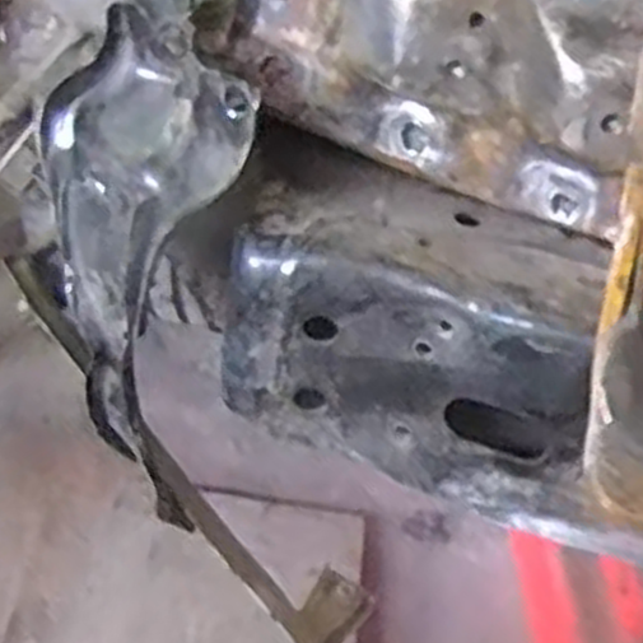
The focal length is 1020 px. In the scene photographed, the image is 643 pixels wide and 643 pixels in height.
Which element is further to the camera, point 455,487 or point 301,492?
point 301,492

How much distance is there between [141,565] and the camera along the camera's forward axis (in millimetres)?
1060

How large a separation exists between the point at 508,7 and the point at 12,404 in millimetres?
1014

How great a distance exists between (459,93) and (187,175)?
105mm

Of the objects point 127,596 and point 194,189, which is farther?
point 127,596

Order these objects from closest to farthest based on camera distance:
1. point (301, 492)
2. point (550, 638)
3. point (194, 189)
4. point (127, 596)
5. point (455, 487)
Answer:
point (194, 189) < point (455, 487) < point (550, 638) < point (127, 596) < point (301, 492)

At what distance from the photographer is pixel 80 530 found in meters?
1.119

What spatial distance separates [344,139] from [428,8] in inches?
2.87

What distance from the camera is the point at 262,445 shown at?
4.073 ft

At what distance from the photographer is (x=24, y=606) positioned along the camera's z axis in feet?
3.407

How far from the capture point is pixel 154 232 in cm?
39.2

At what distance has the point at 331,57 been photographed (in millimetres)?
388

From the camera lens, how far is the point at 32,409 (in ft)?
4.019

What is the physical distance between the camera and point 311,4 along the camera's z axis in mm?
386

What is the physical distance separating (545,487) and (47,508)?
32.69 inches

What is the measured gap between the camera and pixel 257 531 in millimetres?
1111

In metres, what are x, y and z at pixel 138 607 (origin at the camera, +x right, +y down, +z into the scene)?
(-0.184, 0.286, 1.022)

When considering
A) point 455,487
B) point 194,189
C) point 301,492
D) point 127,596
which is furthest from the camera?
point 301,492

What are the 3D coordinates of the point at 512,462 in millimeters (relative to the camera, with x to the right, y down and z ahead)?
(76, 57, 419)

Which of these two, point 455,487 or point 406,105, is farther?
point 455,487

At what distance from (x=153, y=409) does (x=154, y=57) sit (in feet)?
3.094

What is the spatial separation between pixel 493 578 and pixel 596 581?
27.1 centimetres

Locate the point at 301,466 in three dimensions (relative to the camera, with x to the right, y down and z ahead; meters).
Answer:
(-0.025, 0.168, 1.195)
